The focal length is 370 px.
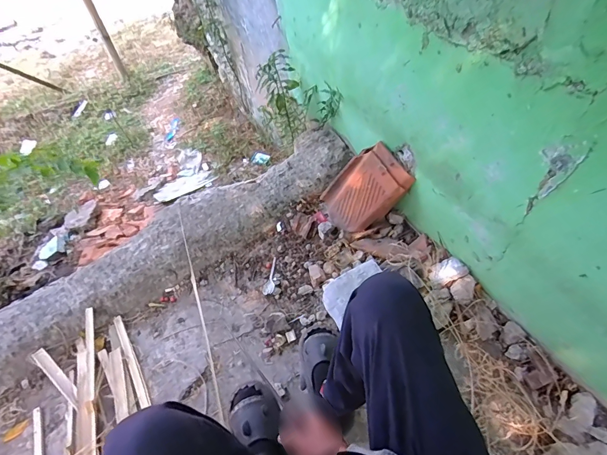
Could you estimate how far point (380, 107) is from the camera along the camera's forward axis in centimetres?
115.2

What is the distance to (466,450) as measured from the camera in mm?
496

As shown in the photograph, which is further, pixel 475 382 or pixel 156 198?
pixel 156 198

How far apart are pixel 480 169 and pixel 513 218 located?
0.459 feet

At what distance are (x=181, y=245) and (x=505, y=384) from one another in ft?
3.528

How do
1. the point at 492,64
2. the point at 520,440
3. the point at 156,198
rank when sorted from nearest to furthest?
the point at 492,64, the point at 520,440, the point at 156,198

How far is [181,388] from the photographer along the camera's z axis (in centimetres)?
104.8

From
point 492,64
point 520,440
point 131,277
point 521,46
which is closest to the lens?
point 521,46

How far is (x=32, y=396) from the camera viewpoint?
1.081m

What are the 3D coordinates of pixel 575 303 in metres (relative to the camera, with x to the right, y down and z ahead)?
(0.612, 0.172, 0.795)

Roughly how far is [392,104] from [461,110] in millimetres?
283

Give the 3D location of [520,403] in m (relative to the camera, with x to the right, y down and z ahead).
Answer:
(0.545, 0.443, 0.888)

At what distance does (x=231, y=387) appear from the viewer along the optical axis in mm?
1041

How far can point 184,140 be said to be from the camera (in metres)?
2.650

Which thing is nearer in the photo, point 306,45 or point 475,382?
point 475,382

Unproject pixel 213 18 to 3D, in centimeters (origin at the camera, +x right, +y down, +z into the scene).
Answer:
(-51.5, -120.3, 217.9)

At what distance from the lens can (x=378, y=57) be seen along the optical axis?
1059 millimetres

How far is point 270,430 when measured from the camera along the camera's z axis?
81.3 centimetres

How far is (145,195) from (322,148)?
1.275m

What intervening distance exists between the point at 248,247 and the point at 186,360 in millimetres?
430

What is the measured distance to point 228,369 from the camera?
3.524 ft

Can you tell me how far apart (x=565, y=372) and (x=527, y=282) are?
0.258 meters

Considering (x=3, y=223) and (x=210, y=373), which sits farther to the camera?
(x=3, y=223)
